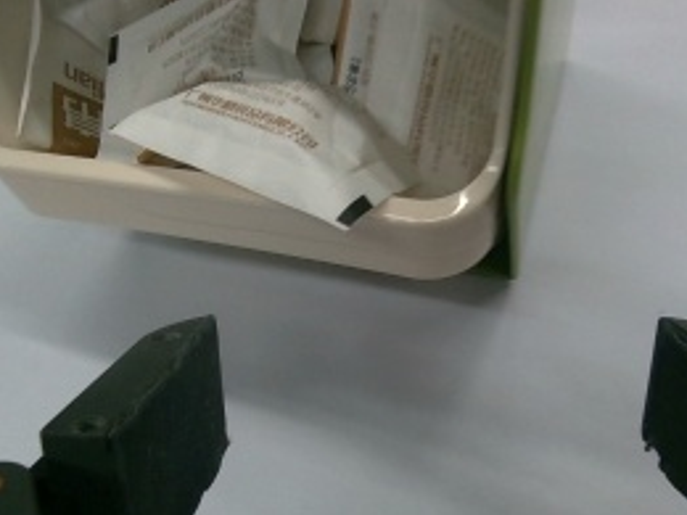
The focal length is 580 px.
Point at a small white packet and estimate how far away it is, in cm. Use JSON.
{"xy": [281, 136], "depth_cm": 10.9}
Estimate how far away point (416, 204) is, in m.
0.111
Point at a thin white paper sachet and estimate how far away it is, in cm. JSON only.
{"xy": [421, 43], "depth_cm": 12.2}
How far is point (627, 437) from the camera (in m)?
0.145
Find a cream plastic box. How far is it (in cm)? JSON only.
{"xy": [421, 239], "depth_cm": 11.2}
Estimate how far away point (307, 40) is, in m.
0.131
